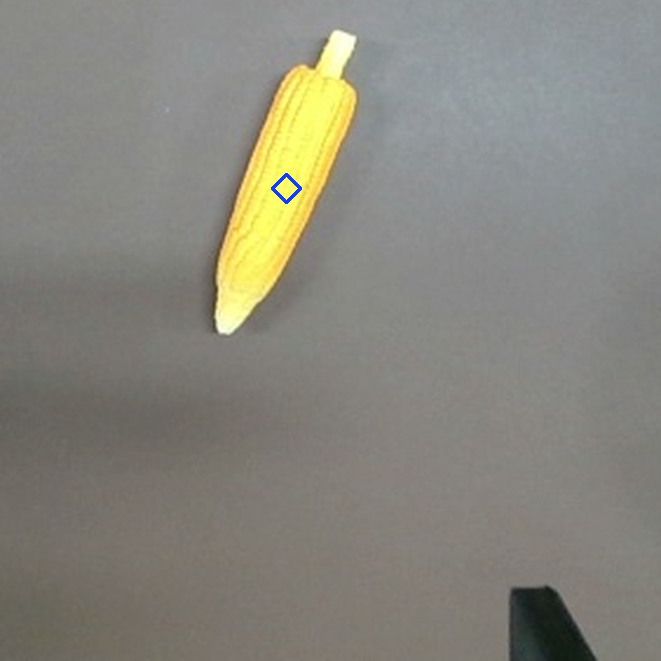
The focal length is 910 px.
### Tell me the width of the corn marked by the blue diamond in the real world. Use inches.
approx. 2.0 inches

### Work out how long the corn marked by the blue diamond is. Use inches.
approx. 8.4 inches

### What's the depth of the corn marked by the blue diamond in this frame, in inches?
approx. 22.8 inches

